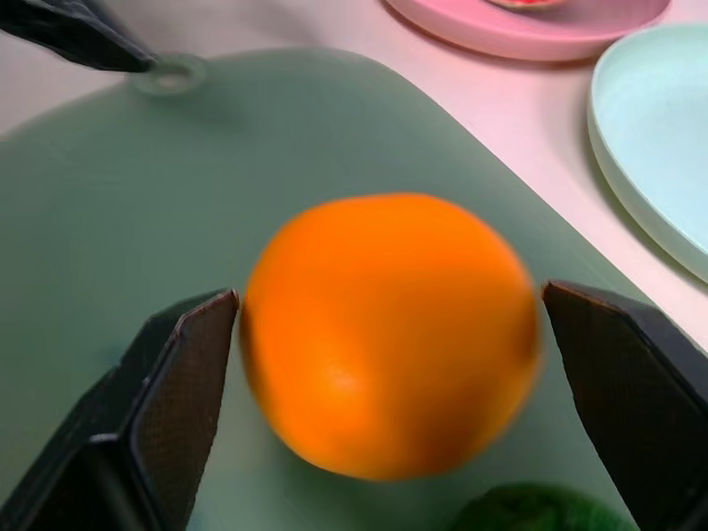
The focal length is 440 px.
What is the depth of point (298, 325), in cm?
8.8
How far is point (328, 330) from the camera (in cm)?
8.7
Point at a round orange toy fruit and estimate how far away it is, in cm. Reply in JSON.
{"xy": [389, 333], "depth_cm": 8.2}
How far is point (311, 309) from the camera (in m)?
0.089
